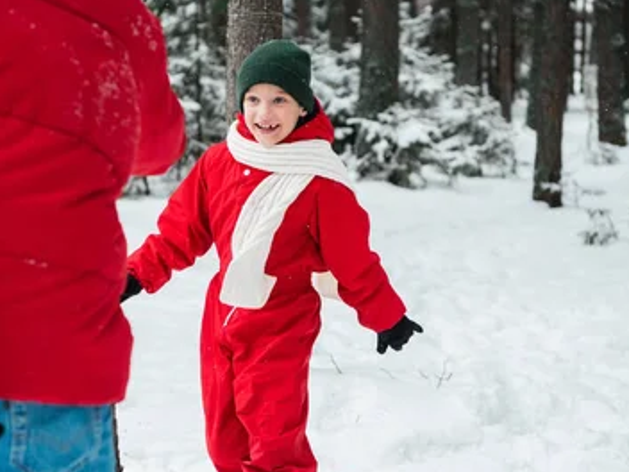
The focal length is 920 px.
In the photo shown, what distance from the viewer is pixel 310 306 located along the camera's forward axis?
3.14 m

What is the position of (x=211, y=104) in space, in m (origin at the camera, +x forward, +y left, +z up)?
(13.41, 1.50, 1.90)

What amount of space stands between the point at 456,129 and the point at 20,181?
15.7 metres

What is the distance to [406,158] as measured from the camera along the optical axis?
13556 millimetres

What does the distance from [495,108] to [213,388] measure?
598 inches

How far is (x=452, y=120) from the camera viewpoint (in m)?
16.0

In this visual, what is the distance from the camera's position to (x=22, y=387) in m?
1.51

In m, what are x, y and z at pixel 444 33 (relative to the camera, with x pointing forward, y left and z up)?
(25.24, -3.48, 5.45)

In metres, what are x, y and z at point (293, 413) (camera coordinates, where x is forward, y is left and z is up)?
(3.00, 0.07, -0.59)

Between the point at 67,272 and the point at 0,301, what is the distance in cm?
12

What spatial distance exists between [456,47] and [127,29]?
21417 mm

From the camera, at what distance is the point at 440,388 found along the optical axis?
5100 millimetres

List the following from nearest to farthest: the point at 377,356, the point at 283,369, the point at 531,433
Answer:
1. the point at 283,369
2. the point at 531,433
3. the point at 377,356

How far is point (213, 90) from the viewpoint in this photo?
13.4 metres

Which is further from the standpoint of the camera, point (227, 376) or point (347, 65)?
point (347, 65)

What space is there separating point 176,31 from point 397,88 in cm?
337

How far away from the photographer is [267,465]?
2.99 meters

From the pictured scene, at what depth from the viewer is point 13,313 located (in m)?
1.49

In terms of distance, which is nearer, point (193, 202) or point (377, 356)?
point (193, 202)

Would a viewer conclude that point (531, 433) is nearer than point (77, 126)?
No

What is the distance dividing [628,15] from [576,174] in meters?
7.89

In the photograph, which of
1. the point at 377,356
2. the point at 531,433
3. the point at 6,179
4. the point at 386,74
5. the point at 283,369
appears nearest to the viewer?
the point at 6,179

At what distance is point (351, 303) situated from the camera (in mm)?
3098
